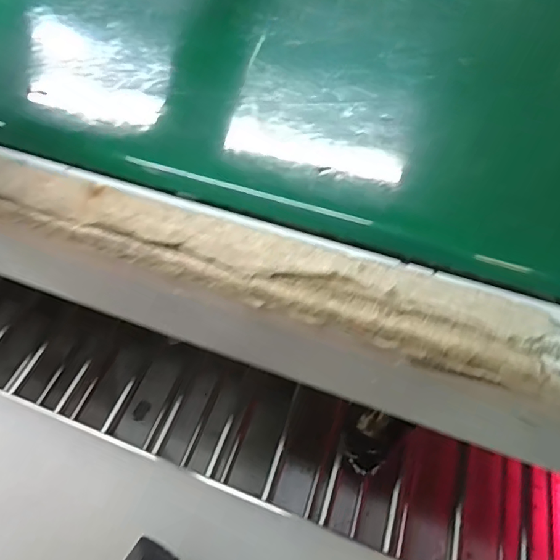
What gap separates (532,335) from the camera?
7.42 inches

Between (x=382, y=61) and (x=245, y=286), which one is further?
(x=382, y=61)

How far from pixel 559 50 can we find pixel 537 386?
948 millimetres

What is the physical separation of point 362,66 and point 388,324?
0.203m

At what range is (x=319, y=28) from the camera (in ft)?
1.094

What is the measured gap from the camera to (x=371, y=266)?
0.206m

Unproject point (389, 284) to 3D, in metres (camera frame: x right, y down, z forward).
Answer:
(0.047, 0.001, 0.200)

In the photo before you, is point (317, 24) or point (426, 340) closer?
point (426, 340)

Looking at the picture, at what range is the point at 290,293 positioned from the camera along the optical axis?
199 mm

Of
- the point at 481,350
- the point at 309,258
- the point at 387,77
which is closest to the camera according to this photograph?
the point at 481,350

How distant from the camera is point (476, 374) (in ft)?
0.601

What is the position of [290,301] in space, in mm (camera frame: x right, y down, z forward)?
(4, 8, 198)

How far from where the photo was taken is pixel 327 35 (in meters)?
0.327

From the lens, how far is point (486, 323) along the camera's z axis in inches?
7.51

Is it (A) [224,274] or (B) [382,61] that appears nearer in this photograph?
(A) [224,274]

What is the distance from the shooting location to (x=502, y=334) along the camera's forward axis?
0.189 m

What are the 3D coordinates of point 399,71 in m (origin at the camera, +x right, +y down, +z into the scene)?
(0.082, -0.143, 0.301)

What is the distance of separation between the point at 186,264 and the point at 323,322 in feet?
0.217

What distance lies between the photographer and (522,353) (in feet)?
0.604

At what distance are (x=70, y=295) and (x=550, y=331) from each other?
0.919ft

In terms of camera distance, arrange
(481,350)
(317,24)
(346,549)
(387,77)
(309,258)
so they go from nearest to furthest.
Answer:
1. (481,350)
2. (309,258)
3. (387,77)
4. (317,24)
5. (346,549)

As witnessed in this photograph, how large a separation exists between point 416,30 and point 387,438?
0.392 meters

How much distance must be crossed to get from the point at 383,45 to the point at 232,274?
223 millimetres
